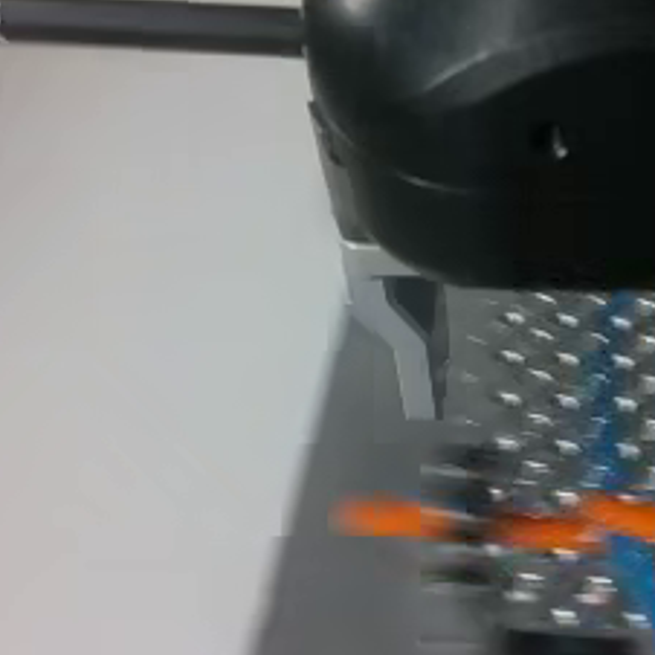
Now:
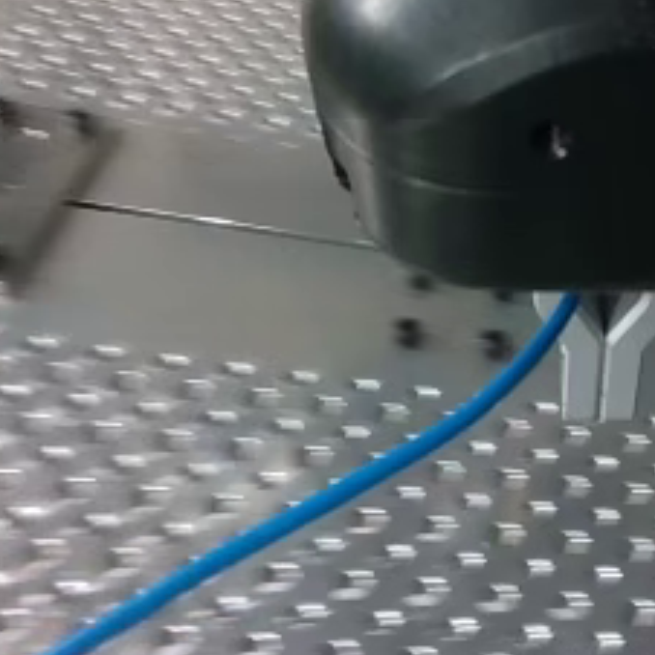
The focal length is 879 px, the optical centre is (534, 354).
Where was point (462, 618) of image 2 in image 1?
out of view
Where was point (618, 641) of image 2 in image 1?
out of view
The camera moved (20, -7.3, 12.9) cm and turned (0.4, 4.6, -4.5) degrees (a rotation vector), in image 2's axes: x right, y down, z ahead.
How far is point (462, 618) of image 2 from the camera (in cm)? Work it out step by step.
Same point in image 1: out of view, so can't triangulate
Depth ≈ 23.6 cm
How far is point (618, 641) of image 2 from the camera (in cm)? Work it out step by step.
Same point in image 1: out of view, so can't triangulate
Depth ≈ 23.9 cm
